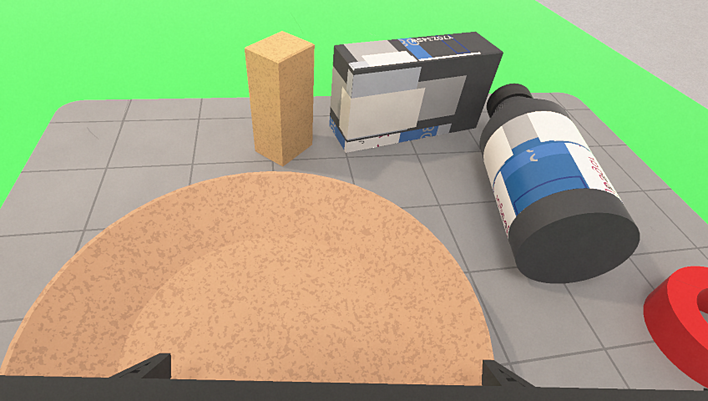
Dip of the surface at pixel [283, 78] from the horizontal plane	90 deg
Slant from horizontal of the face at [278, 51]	0 deg
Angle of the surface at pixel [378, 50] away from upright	90 deg
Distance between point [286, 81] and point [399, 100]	7.5 cm
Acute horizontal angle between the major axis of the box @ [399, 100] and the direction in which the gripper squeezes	24 deg
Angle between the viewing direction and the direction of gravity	45 deg
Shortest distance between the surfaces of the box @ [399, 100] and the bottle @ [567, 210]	0.4 cm
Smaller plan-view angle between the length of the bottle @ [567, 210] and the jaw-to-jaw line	90 deg
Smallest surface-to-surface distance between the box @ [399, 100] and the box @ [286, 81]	1.8 cm
